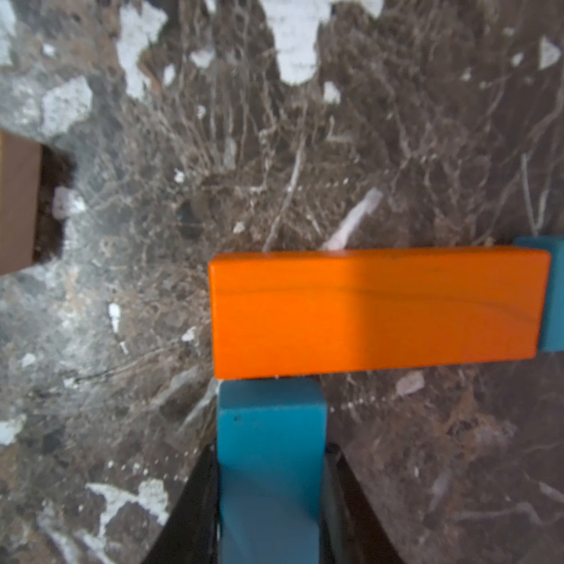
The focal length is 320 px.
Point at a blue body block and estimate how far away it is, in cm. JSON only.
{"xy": [270, 414], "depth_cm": 7.9}
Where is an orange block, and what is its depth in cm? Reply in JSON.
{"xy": [315, 312], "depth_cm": 7.8}
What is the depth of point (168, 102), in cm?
7.9
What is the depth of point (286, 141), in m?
0.084
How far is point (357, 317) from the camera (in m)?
0.080
